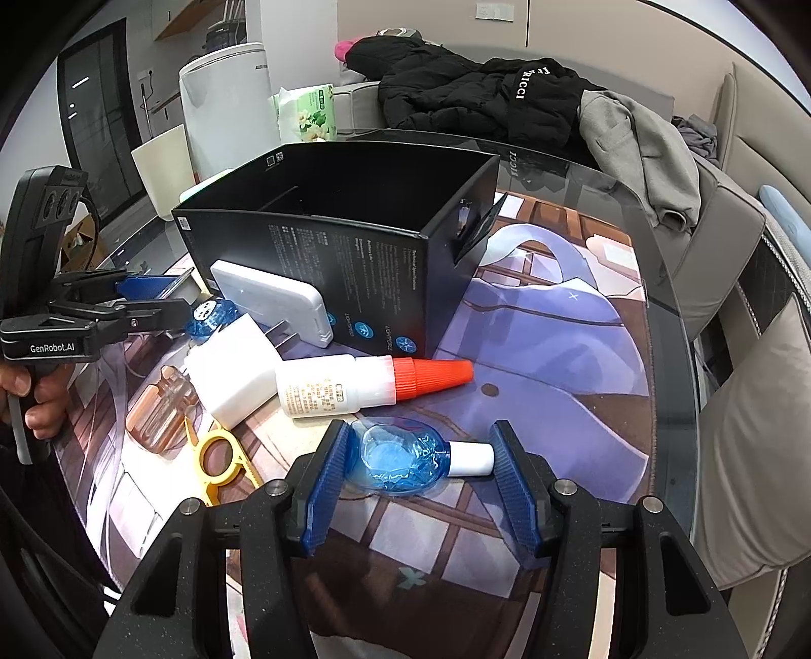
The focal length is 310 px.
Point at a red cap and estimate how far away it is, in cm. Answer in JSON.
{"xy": [415, 376], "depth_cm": 13.1}
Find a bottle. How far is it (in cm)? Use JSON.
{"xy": [393, 456], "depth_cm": 10.7}
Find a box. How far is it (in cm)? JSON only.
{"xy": [378, 234], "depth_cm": 9.8}
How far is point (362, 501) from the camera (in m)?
0.112
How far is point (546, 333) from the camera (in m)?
0.167
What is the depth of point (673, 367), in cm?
15.4
